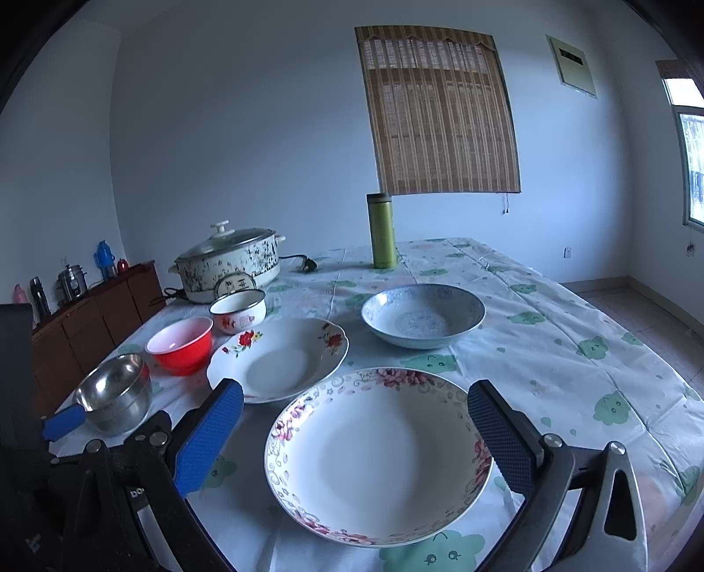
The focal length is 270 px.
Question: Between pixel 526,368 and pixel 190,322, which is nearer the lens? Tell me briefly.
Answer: Pixel 526,368, by the look of it.

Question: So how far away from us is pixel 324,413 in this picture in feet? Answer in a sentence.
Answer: The camera is 0.8 feet from pixel 324,413.

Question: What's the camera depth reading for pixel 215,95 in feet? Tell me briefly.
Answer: Roughly 4.9 feet.

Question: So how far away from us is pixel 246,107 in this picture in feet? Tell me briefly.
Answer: Around 5.1 feet.

